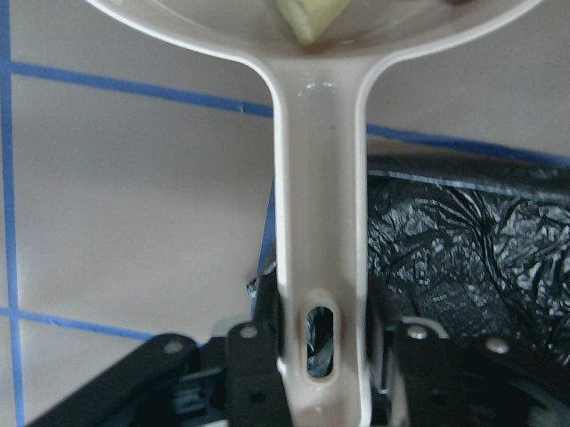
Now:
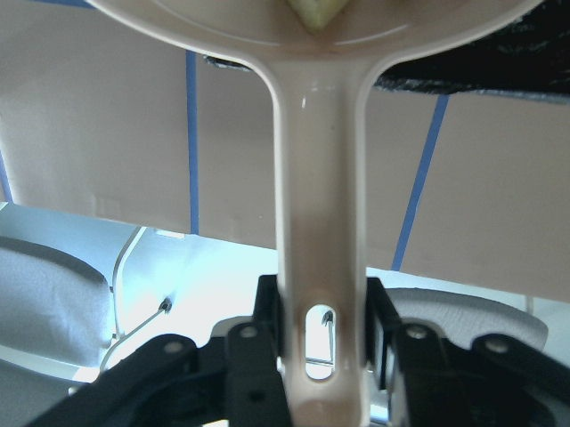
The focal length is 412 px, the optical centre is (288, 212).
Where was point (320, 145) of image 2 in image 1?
moved
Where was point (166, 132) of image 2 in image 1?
out of view
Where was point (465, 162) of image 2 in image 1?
out of view
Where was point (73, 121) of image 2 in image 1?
out of view
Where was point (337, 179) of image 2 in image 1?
moved
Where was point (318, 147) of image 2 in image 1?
moved
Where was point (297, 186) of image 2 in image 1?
moved
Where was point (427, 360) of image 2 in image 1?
on the gripper
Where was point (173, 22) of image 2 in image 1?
moved
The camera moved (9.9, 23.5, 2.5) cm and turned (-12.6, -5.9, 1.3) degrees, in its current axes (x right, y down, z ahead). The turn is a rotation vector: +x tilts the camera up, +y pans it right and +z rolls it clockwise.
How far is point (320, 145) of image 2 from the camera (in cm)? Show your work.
In image 1: it moved, so can't triangulate
Estimated depth ≈ 13.4 cm
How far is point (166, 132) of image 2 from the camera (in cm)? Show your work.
In image 1: out of view, so can't triangulate
Estimated depth ≈ 42.7 cm
